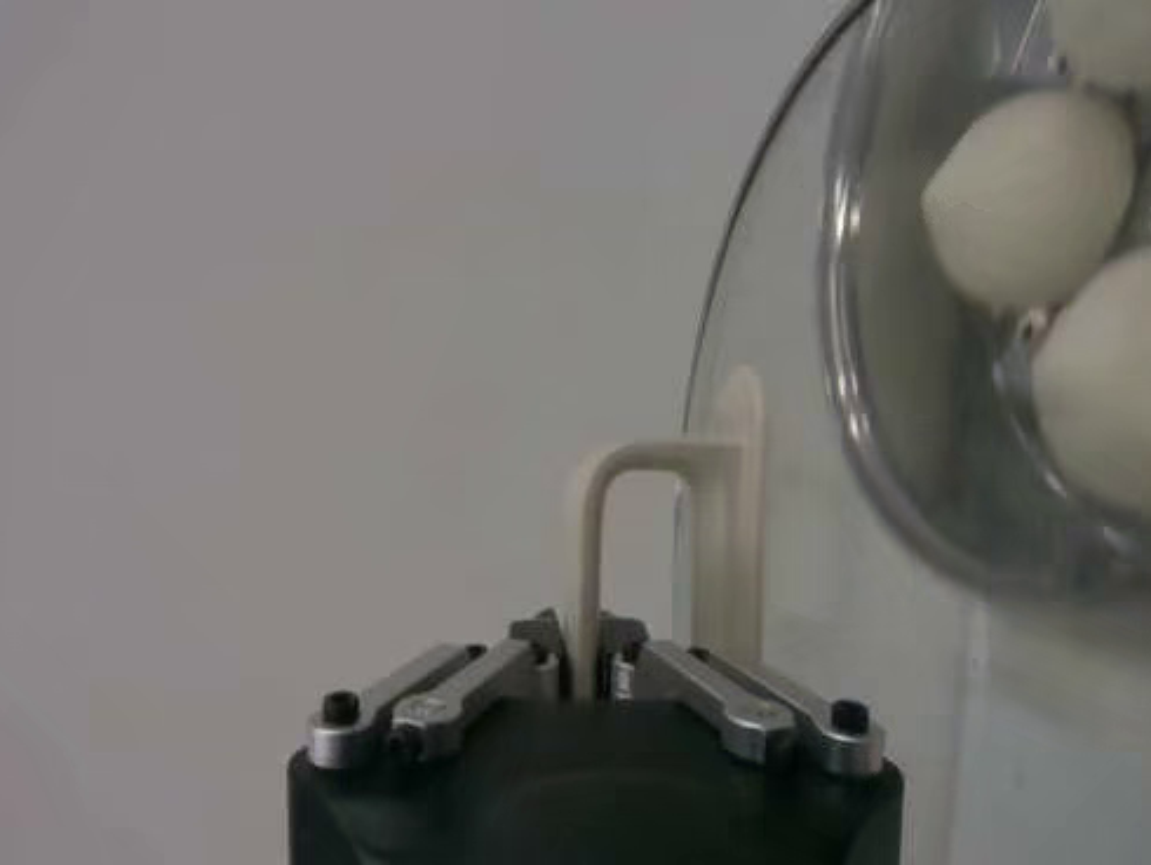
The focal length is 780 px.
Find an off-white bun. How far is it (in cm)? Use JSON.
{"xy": [1034, 184], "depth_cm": 26.6}
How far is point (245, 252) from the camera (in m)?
0.527
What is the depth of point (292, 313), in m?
0.529
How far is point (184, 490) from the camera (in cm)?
52.9
